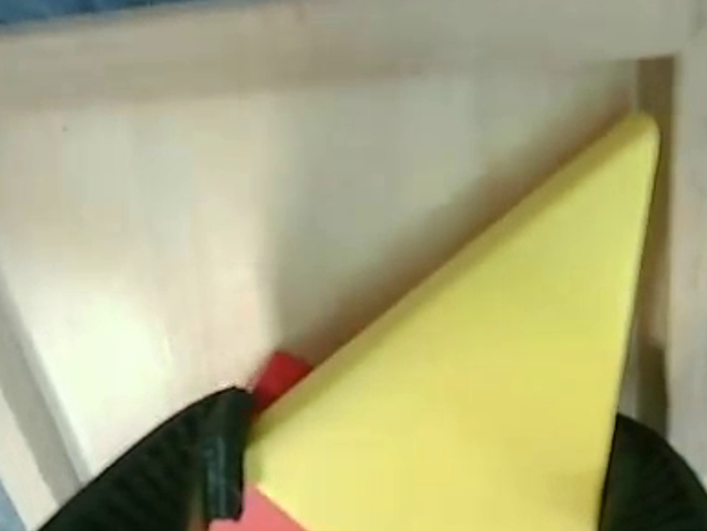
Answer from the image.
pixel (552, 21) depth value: 78 mm.
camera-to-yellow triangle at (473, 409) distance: 101 mm.
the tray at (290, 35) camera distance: 87 mm.
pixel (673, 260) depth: 87 mm.
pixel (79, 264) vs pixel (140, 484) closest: Pixel (140, 484).
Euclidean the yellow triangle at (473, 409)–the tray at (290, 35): 49 mm.
